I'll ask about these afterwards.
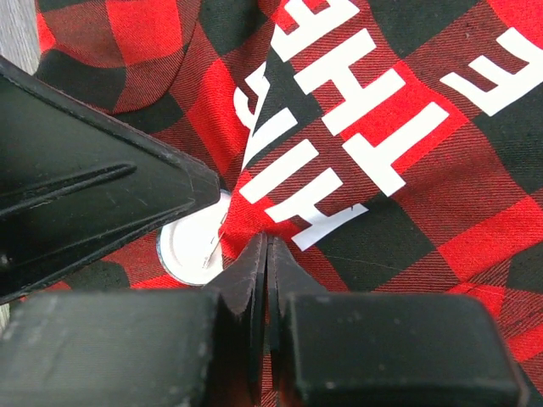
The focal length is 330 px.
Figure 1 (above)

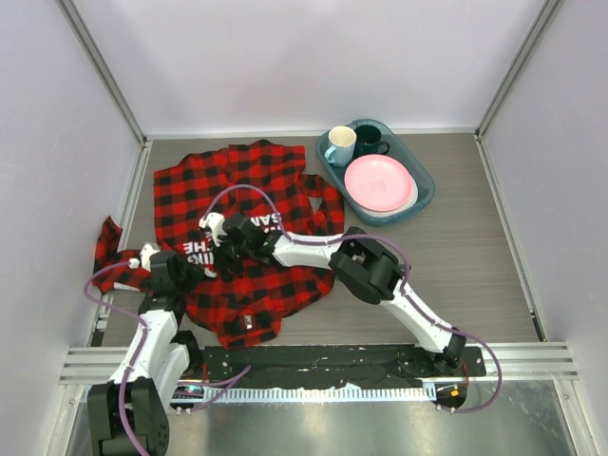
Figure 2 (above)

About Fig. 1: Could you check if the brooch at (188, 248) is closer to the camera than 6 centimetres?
No.
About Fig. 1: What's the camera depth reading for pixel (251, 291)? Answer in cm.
Approx. 8.5 centimetres.
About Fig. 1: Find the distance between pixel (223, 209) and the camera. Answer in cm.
Approx. 14.0 centimetres.
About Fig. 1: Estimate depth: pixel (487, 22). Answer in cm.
Approx. 12.4 centimetres.
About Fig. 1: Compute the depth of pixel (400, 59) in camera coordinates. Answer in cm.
Approx. 12.8 centimetres.
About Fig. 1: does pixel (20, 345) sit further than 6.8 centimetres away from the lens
No.
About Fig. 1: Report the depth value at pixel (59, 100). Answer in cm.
Approx. 9.3 centimetres.
